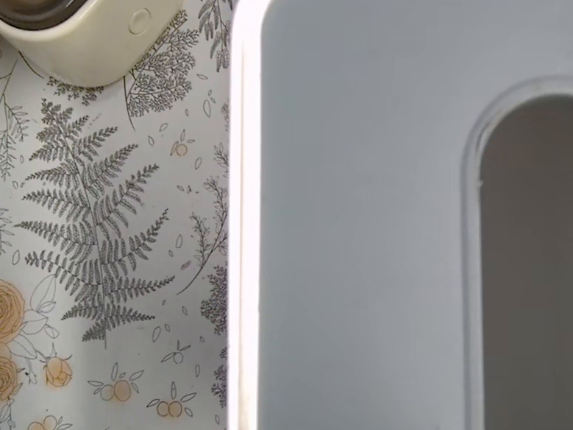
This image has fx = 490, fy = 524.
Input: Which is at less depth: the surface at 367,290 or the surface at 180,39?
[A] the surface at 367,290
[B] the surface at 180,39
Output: A
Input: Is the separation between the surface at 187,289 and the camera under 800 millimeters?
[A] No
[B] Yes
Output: B
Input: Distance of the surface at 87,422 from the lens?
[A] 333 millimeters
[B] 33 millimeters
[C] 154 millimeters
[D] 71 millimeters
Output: A
